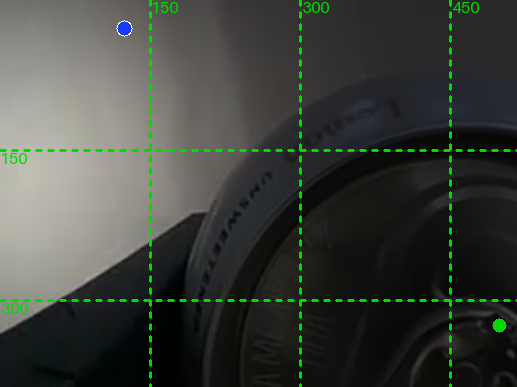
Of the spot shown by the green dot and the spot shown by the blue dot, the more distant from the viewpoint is the spot shown by the blue dot.
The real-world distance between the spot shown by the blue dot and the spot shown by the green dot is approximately 338 mm.
